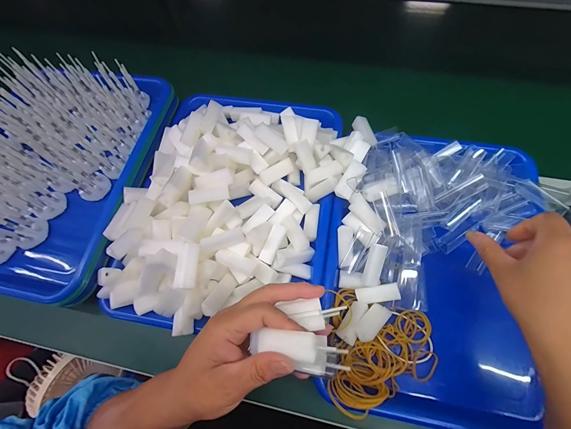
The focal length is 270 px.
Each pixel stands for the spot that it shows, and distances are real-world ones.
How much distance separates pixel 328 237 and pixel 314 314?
0.12 meters

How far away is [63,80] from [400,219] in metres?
0.50

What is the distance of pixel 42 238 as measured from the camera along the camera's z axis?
1.095 feet

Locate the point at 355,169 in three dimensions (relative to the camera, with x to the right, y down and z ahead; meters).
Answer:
(0.083, -0.053, 0.322)

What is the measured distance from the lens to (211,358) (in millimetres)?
197

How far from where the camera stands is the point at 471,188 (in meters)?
0.32

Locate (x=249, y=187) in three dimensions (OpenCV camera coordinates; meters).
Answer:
(-0.049, -0.036, 0.366)

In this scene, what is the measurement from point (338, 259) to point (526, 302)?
0.16 metres

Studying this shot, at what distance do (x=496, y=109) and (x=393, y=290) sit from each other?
132.7 centimetres

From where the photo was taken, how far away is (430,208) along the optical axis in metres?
0.33

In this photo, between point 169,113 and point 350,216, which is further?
point 169,113

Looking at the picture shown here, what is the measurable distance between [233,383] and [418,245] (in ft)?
0.83

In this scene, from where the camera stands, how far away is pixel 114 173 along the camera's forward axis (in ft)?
1.20

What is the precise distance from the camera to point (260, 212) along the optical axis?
0.33 m

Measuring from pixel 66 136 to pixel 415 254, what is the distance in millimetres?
496

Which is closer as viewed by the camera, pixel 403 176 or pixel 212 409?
pixel 212 409

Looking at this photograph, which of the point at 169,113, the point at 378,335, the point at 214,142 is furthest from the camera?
the point at 169,113

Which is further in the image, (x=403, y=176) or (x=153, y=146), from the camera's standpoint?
(x=153, y=146)

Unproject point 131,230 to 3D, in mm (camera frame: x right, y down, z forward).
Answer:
(-158, 17, 279)

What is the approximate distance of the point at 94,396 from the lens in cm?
27.5

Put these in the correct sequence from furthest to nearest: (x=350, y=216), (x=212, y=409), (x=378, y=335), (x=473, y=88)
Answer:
1. (x=473, y=88)
2. (x=350, y=216)
3. (x=378, y=335)
4. (x=212, y=409)

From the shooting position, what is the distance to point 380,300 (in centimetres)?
29.9

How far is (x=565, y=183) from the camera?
362mm
